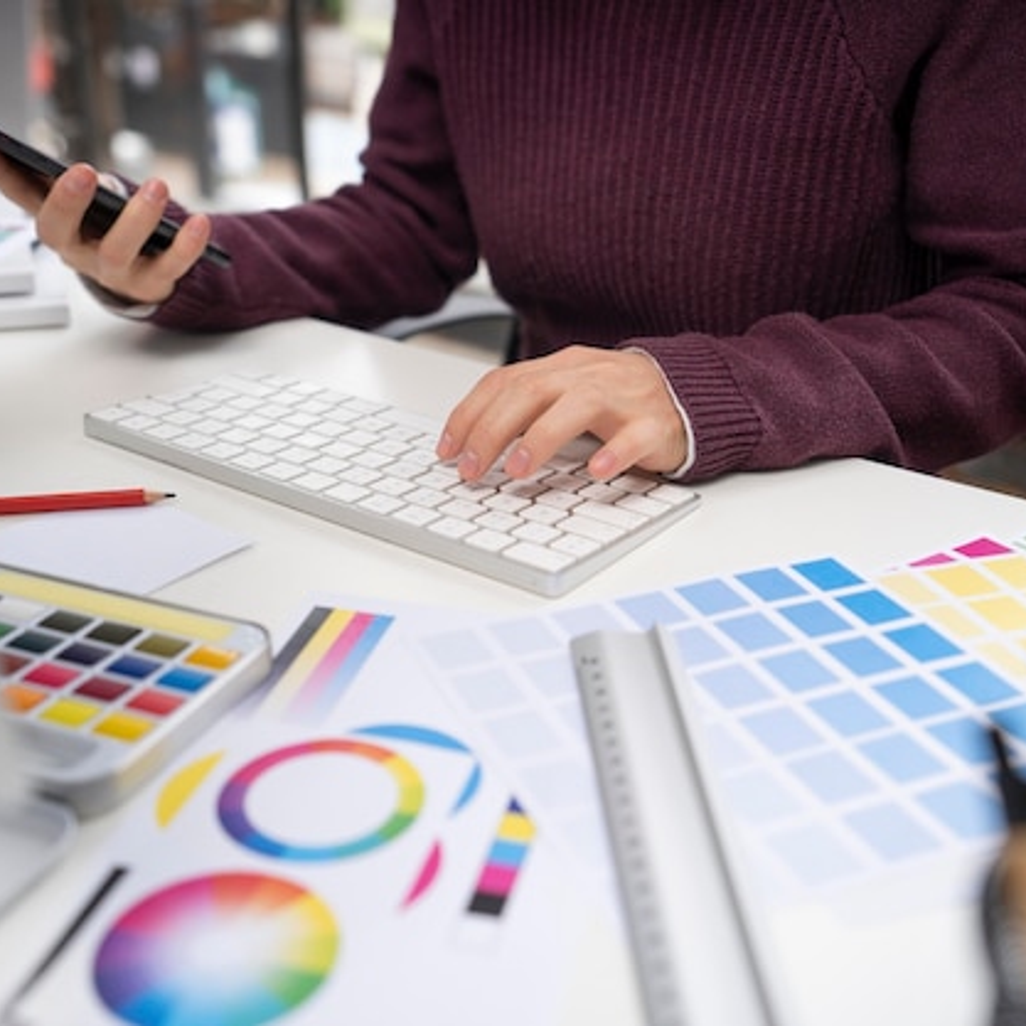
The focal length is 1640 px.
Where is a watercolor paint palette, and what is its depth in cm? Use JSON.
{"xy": [104, 675], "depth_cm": 56.3}
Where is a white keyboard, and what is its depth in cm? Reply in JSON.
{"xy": [397, 478], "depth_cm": 71.0}
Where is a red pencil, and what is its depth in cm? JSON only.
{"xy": [50, 503], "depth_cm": 70.4}
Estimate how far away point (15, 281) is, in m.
0.954
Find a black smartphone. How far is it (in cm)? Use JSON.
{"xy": [52, 171], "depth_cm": 81.4}
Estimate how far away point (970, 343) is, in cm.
78.7
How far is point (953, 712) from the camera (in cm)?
56.0
